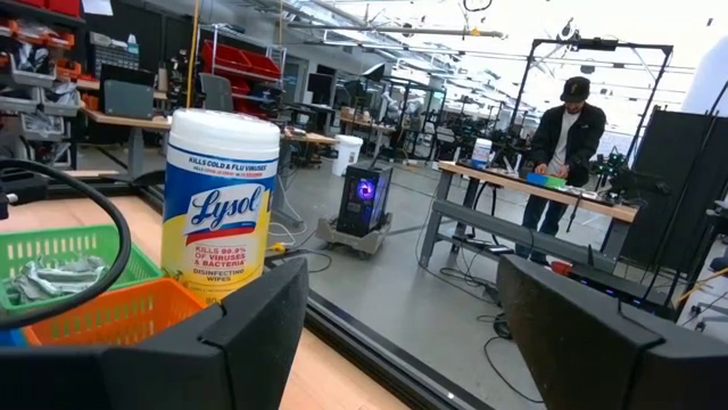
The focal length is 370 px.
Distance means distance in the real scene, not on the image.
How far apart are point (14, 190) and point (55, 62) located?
2.598 m

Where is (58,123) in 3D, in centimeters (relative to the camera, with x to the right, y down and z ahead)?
(-188.3, -50.7, 223.1)

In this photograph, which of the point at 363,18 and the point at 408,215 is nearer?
the point at 408,215

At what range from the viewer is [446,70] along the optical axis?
16.184ft

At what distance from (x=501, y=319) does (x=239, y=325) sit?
2.440m

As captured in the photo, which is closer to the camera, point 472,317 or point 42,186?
point 42,186

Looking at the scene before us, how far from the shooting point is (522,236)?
225.0 cm

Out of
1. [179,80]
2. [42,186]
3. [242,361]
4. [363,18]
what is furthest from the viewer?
[363,18]

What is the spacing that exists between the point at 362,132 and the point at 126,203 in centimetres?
456.0

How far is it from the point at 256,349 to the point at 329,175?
15.405 ft

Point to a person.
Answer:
(569, 126)

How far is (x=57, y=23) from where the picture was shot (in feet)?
7.287

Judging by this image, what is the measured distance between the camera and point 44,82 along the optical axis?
6.742 feet

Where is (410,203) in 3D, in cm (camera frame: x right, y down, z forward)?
(50.5, -3.7, 423.8)

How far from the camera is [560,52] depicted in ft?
11.844

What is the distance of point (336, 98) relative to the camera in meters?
5.040

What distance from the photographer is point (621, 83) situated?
3.647 m

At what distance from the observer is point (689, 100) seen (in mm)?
2815
